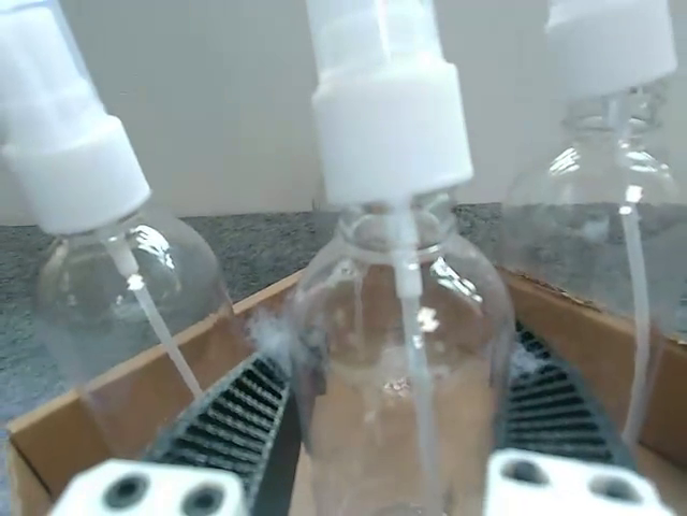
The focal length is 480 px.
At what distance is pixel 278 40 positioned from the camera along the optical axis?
0.930 ft

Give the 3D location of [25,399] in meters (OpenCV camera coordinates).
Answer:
(-0.140, 0.063, 0.214)

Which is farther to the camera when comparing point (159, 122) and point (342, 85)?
point (159, 122)

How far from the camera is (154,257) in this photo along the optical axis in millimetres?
114

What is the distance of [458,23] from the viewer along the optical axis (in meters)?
0.26

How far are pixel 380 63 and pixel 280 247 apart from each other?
0.23 metres

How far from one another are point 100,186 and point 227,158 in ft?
0.79

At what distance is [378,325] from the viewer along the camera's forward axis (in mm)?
81

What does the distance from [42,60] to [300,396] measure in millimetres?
78

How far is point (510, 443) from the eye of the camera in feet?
0.26

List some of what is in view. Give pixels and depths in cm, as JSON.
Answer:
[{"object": "capped bottle", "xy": [396, 355], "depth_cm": 8.2}]

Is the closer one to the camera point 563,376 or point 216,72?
point 563,376

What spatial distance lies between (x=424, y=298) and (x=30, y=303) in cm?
28.5

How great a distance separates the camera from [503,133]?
0.29 metres

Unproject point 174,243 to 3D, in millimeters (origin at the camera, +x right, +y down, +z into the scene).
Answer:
(-41, -3, 118)

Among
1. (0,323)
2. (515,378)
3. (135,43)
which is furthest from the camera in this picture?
(135,43)

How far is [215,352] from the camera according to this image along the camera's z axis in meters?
0.13

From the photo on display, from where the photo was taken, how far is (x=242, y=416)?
0.09 meters
